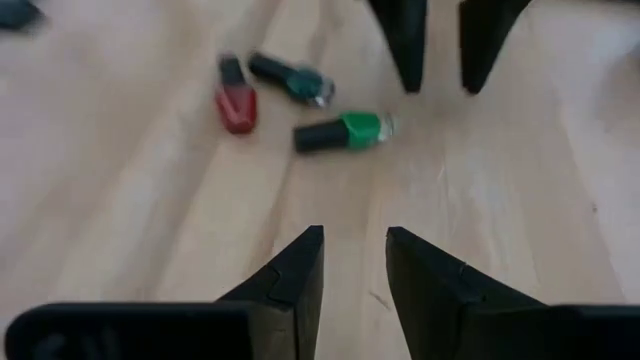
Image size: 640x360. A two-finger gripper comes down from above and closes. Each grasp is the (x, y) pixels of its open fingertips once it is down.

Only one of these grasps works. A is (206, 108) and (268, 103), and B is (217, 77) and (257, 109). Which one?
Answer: A

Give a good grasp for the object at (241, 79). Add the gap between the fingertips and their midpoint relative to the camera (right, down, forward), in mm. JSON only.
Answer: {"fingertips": [[201, 92], [271, 89]], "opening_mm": 47, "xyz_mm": [-59, -62, 222]}

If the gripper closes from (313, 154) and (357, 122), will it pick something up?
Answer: No

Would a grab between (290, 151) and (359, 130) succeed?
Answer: No

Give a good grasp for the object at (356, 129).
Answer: [[330, 114], [344, 164]]

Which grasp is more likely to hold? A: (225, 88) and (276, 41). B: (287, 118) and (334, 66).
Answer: B

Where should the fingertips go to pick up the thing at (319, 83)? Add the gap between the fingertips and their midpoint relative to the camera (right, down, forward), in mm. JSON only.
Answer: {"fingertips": [[241, 57], [344, 98]], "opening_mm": 85, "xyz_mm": [-23, -76, 236]}

